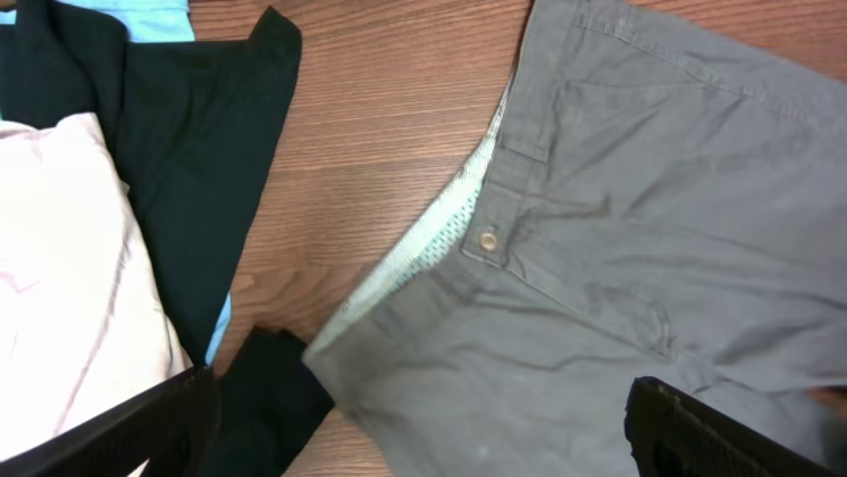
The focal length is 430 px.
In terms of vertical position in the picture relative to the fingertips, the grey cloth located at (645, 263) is further up.
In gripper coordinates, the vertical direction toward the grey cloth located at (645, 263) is down.
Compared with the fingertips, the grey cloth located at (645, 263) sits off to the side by 208 mm to the right.
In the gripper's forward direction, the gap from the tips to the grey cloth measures 283 mm.
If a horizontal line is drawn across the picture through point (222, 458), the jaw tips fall above it.
